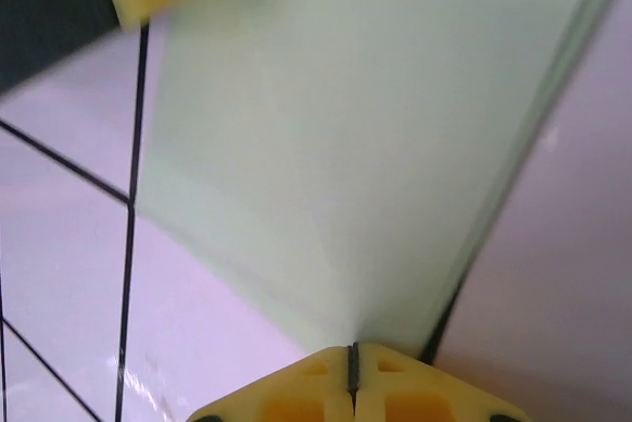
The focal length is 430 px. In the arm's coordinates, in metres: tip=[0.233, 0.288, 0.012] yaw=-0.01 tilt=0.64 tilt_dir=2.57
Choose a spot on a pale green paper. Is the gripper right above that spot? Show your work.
Pale green paper: pixel (349, 90)
Spot straight below the gripper: (362, 364)
Gap right in the image ≈ -0.001 m
Gap up in the image ≈ 0.059 m
Image right, in the arm's axes = (cos(yaw), sin(yaw)) = (cos(-0.01), sin(-0.01)) = (1.000, -0.010)
Image up, in the arm's axes = (-sin(yaw), cos(yaw)) = (0.010, 1.000)
Move = gap right × image right + gap up × image up = -0.001 × (1.000, -0.010) + 0.059 × (0.010, 1.000) = (0.000, 0.059) m
Target = tip + move = (0.233, 0.288) + (0.000, 0.059) = (0.233, 0.347) m
Distance to move = √(0.000² + 0.059²) = 0.059 m
Lined up (within 0.02 m)? 0.059 ≥ 0.02, so no
